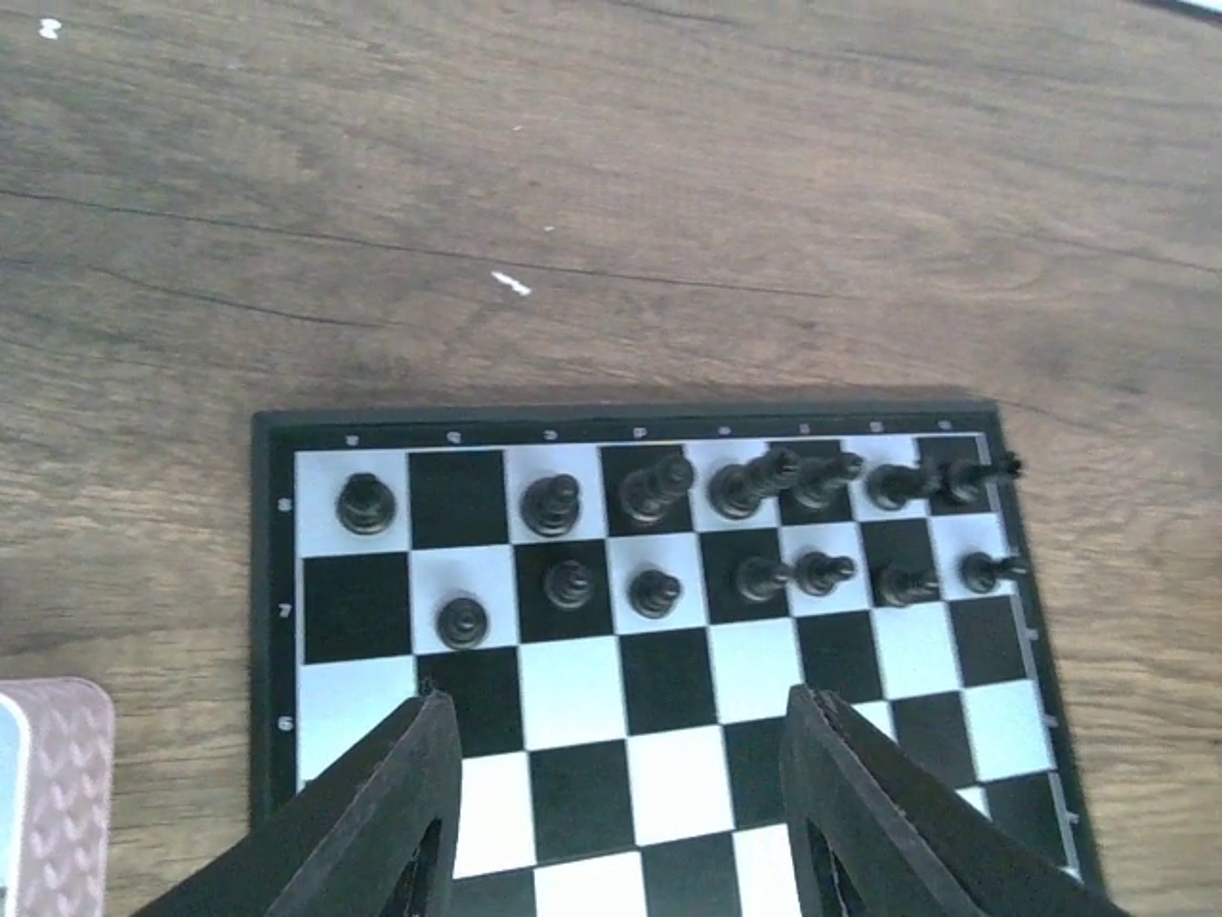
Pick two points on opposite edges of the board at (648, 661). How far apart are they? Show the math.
Actual span ~ 27.8 cm
Edge pixels: (252, 672), (1050, 650)
Apparent span = sqrt((1050 - 252)**2 + (672 - 650)**2) = 798 px
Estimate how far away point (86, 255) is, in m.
0.245
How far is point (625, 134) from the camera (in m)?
0.312
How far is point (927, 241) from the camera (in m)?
0.340
